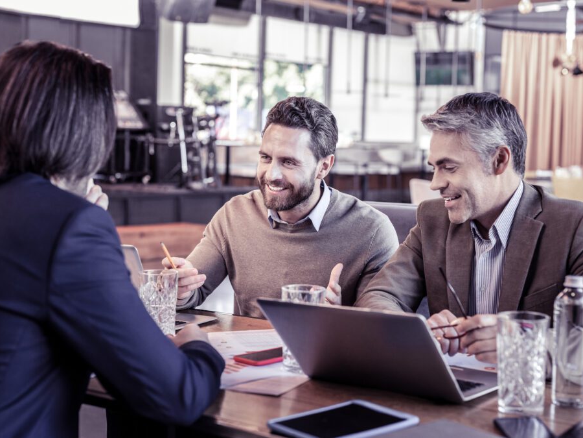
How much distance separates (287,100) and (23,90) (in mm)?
1329

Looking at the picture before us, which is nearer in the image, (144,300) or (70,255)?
(70,255)

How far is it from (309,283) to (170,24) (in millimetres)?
10714

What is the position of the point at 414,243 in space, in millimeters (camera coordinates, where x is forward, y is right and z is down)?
(2200, 350, 68)

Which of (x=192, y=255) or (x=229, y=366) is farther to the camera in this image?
(x=192, y=255)

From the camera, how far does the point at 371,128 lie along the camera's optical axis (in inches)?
619

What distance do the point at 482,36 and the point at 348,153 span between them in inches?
174

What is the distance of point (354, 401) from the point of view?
1346 mm

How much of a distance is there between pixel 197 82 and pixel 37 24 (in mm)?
2749

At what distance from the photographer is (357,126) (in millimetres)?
15440

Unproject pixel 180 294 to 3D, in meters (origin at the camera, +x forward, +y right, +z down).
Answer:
(2.11, -0.30, 0.21)

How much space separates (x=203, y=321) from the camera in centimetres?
202

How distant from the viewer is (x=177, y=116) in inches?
418

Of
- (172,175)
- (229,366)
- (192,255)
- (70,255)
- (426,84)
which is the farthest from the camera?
(426,84)

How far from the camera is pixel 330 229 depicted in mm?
2431

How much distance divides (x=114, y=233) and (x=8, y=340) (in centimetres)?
23

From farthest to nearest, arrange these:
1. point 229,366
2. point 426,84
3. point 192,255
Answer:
point 426,84 → point 192,255 → point 229,366

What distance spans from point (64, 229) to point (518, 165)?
4.21 feet

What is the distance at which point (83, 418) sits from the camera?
11.4 feet

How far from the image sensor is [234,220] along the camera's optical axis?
2.56m

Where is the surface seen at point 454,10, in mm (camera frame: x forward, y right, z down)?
(13295, 2793, -3576)

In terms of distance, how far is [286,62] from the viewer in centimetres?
1423

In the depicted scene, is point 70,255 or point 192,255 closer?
point 70,255
